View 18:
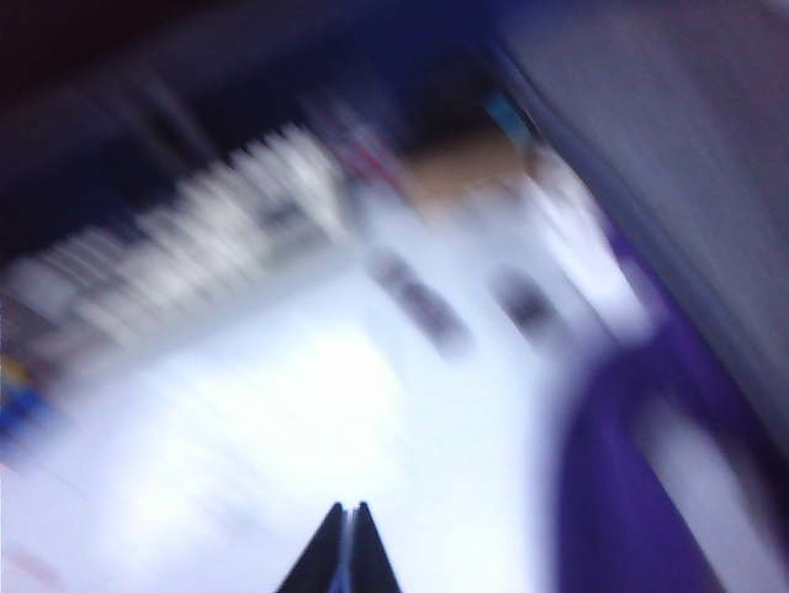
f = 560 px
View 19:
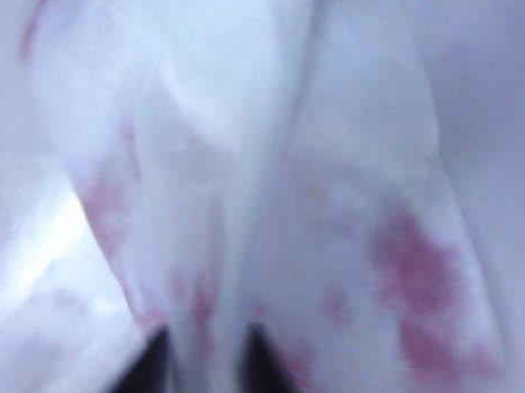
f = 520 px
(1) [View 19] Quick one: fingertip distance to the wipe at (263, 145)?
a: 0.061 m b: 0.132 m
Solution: a: 0.061 m
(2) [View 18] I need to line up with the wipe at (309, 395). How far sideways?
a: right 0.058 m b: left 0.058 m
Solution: b: left 0.058 m
